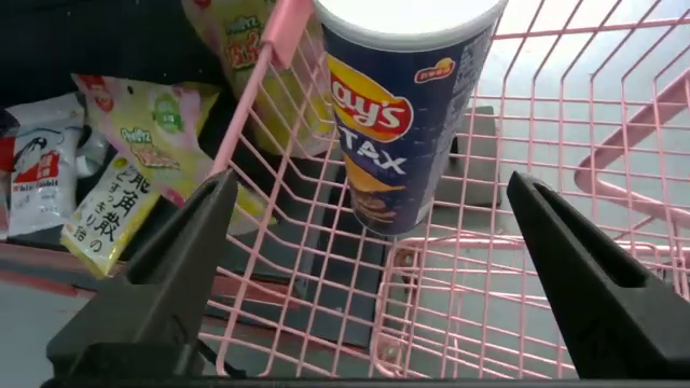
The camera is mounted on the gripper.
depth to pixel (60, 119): 57.6 centimeters
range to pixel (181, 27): 47.2 centimeters
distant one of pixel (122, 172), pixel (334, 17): Pixel (122, 172)
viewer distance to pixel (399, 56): 11.7 centimeters
